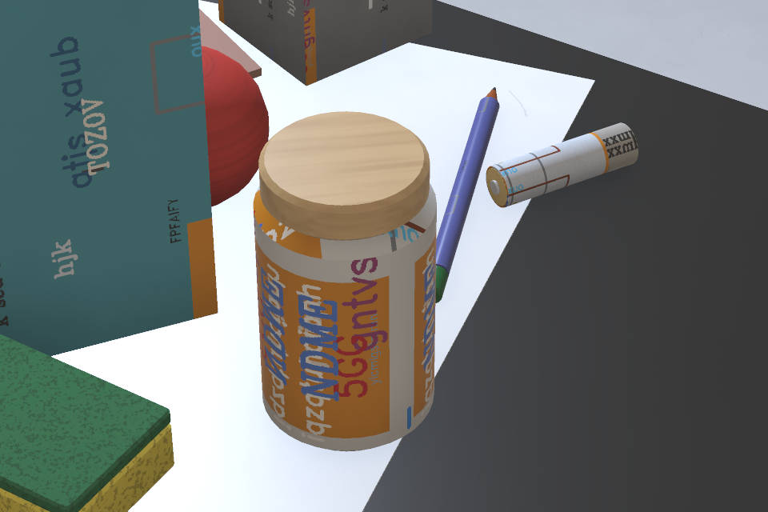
real distance point column 274, row 231 to the jar at pixel column 346, row 280: 3 cm
shallower of the battery at pixel column 562, row 165 and the jar at pixel column 346, row 280: the jar
farther from lens, point column 399, row 335 or the pen at pixel column 464, row 189: the pen at pixel column 464, row 189
